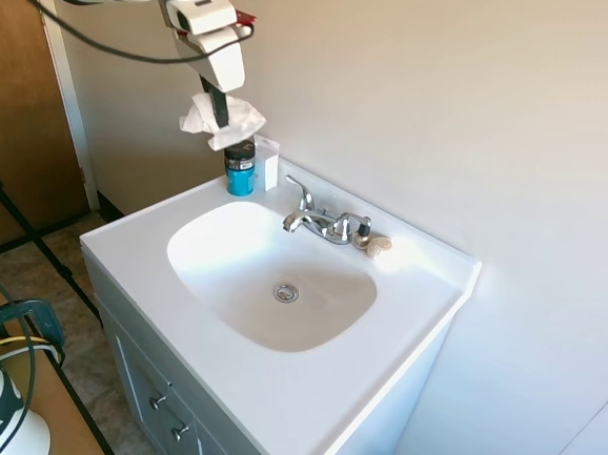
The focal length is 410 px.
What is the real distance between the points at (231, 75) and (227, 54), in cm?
2.6
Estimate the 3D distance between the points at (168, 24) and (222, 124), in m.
0.170
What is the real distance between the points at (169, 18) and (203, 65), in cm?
7.2
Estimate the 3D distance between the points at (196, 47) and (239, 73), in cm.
9.3
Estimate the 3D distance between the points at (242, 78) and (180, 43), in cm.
18.0
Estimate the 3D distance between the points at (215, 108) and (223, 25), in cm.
15.7
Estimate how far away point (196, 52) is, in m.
0.580
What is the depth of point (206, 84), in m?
0.631
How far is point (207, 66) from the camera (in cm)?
55.2
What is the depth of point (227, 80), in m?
0.533
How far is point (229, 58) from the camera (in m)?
0.522
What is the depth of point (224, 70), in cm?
52.6
